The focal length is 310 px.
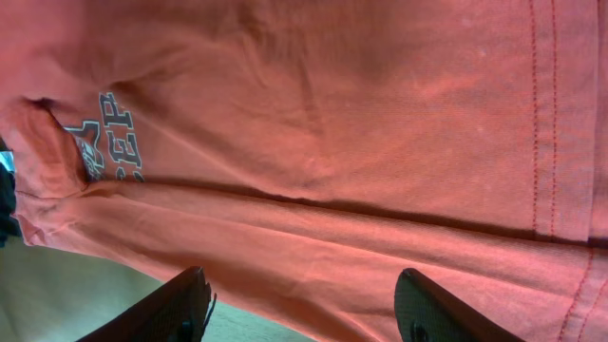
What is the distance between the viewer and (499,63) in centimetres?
13.6

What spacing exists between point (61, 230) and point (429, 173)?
49.0 cm

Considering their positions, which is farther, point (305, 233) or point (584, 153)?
point (305, 233)

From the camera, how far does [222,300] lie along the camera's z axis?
26.5 cm

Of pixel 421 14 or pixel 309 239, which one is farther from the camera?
pixel 309 239

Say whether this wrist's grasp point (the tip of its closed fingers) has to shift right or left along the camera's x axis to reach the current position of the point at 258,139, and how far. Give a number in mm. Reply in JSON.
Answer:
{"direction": "left", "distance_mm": 29}

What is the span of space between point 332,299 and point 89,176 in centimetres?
31.5

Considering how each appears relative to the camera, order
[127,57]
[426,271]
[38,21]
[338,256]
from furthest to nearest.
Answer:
1. [38,21]
2. [127,57]
3. [338,256]
4. [426,271]

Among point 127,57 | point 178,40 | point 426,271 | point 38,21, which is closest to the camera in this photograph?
point 426,271

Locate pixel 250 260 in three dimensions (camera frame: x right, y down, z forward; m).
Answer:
(-0.041, 0.074, 0.250)

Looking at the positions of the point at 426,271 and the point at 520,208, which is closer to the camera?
the point at 520,208

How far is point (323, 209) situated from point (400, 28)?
0.114 meters

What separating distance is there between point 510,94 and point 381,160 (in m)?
0.068

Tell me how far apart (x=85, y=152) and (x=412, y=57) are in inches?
14.11

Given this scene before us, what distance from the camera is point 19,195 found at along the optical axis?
46.9 cm

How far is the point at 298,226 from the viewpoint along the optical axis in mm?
217

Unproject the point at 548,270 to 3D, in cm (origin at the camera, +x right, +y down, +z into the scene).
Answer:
(11.8, 4.8, 14.5)

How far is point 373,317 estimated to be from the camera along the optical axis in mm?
205

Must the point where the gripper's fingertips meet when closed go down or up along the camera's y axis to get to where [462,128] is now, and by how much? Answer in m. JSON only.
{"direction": "up", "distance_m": 0.055}

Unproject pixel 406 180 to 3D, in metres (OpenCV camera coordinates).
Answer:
(0.058, 0.006, 0.171)

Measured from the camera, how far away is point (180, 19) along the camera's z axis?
0.225 meters

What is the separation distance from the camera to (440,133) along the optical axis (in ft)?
0.512

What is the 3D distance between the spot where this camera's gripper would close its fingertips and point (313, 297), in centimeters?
14.3

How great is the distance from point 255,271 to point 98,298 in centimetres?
35.1

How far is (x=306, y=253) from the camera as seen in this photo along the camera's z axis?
0.720 feet

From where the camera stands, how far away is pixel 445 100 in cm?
15.1

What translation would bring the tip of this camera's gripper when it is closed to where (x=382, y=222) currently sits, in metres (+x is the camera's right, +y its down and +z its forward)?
(0.049, -0.003, 0.089)
